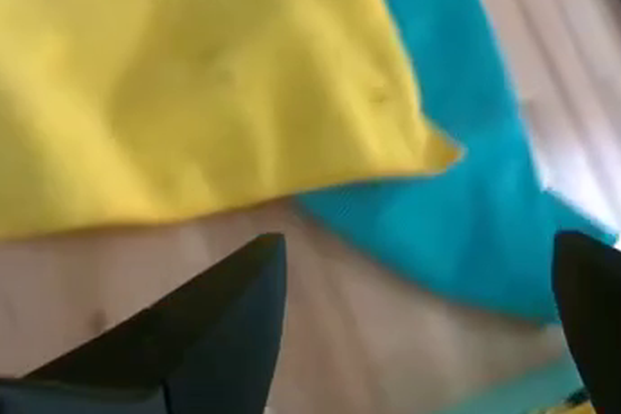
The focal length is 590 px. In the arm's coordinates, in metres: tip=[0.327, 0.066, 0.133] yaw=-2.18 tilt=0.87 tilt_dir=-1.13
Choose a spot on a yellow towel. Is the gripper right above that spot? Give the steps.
Yellow towel: at (94, 47)
Going straight down, the gripper lands at: (198, 322)
Gap right in the image: about -0.057 m
Gap up in the image: about 0.102 m
Image right, in the arm's axes = (cos(yaw), sin(yaw)) = (cos(-2.18), sin(-2.18)) = (-0.572, -0.820)
Image up, in the arm's axes = (-sin(yaw), cos(yaw)) = (0.820, -0.572)
Move = gap right * image right + gap up * image up = -0.057 * (-0.572, -0.820) + 0.102 * (0.820, -0.572) = (0.116, -0.012) m
Target = tip + move = (0.327, 0.066) + (0.116, -0.012) = (0.443, 0.054) m
Distance to move = sqrt(0.116^2 + (-0.012)^2) = 0.117 m
Lined up (within 0.02 m)? 0.117 >= 0.02, so no
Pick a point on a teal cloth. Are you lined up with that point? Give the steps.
Teal cloth: at (458, 227)
Going straight down, the gripper lands at: (198, 322)
Gap right in the image: about 0.115 m
Gap up in the image: about 0.048 m
Image right, in the arm's axes = (cos(yaw), sin(yaw)) = (cos(-2.18), sin(-2.18)) = (-0.572, -0.820)
Image up, in the arm's axes = (-sin(yaw), cos(yaw)) = (0.820, -0.572)
Move = gap right * image right + gap up * image up = 0.115 * (-0.572, -0.820) + 0.048 * (0.820, -0.572) = (-0.026, -0.122) m
Target = tip + move = (0.327, 0.066) + (-0.026, -0.122) = (0.301, -0.056) m
Distance to move = sqrt((-0.026)^2 + (-0.122)^2) = 0.125 m
Lined up (within 0.02 m)? 0.125 >= 0.02, so no
